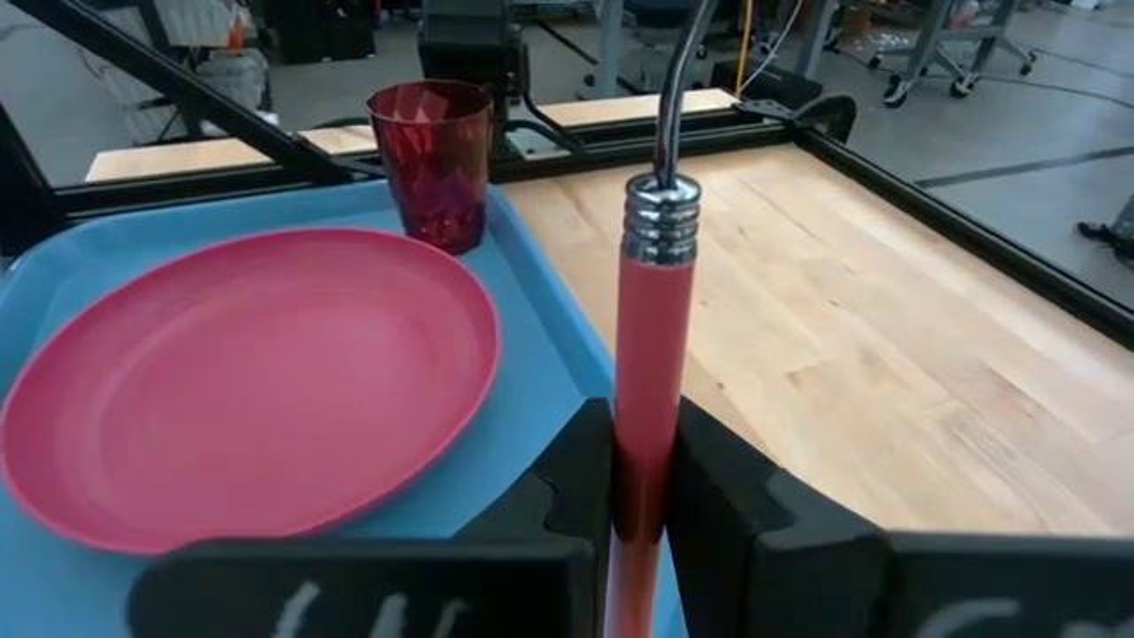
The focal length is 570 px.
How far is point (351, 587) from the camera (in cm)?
3.6
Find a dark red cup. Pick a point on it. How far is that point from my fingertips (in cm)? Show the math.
Where the fingertips would meet: at (626, 419), depth ≈ 10.9 cm
Dark red cup: at (450, 142), depth ≈ 39.1 cm
Forward = object depth − fingertip depth = 39.1 − 10.9 = 28.2 cm
Right of the fingertips ≈ -9.2 cm
Down from the fingertips ≈ -14.1 cm
Distance = √(forward² + right² + down²) = √(28.2² + (-9.2)² + (-14.1)²) = 32.8 cm
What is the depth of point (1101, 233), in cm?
223.0
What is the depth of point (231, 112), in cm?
43.6
